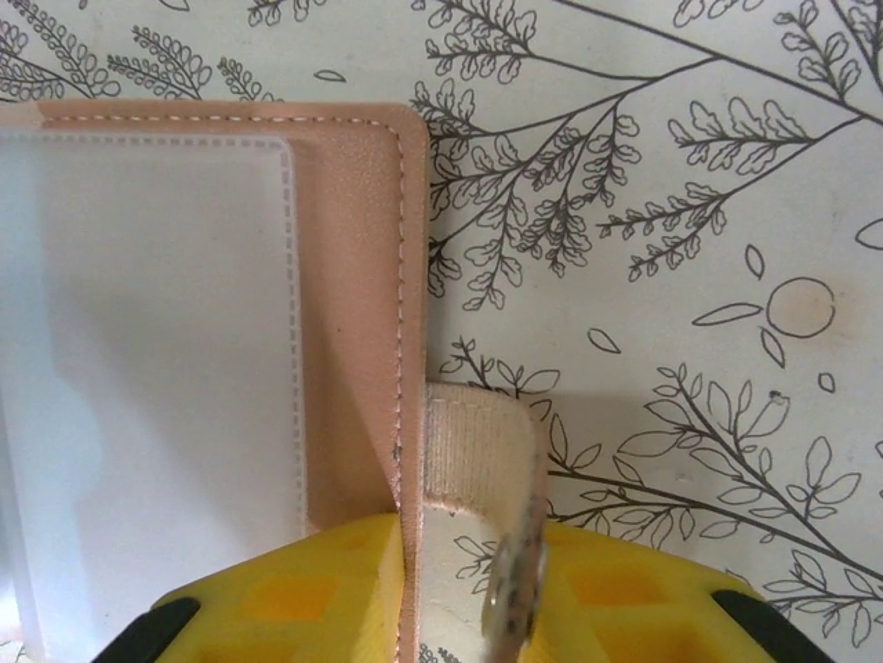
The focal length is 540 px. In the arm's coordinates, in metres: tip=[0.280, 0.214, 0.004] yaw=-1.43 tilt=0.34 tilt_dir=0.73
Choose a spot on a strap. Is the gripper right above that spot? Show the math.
Strap: at (486, 442)
Going straight down, the gripper lands at: (452, 536)
Offset right in the picture ≈ 0.005 m
Offset up in the picture ≈ 0.017 m
Picture right, in the arm's axes = (cos(yaw), sin(yaw)) = (cos(-1.43), sin(-1.43)) = (0.140, -0.990)
Picture up, in the arm's axes = (-sin(yaw), cos(yaw)) = (0.990, 0.140)
Move = offset right · picture right + offset up · picture up = 0.005 · (0.140, -0.990) + 0.017 · (0.990, 0.140) = (0.018, -0.003) m
New position = tip + move = (0.280, 0.214) + (0.018, -0.003) = (0.298, 0.211) m
Distance to move = √(0.018² + (-0.003)²) = 0.018 m
Lined up (within 0.02 m)? 0.018 < 0.02, so yes
